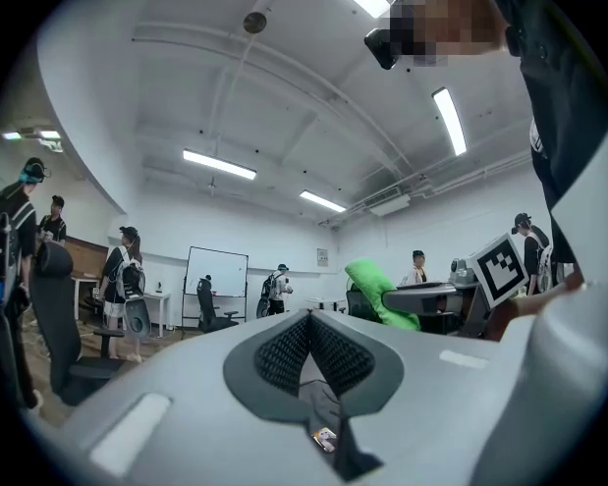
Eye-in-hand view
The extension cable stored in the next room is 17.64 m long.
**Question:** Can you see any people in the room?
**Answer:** Yes, several people

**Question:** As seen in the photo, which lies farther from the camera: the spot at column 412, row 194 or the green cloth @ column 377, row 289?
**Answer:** the spot at column 412, row 194

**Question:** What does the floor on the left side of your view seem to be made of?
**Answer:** The floor seems to be made of wood or a wood-look material.

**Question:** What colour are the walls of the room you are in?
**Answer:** White

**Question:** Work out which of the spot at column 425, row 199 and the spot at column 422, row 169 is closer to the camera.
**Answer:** the spot at column 422, row 169

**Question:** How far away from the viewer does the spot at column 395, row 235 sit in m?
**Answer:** roughly 3.35 metres

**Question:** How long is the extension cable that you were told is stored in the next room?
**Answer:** The extension cable is 17.64 m long.

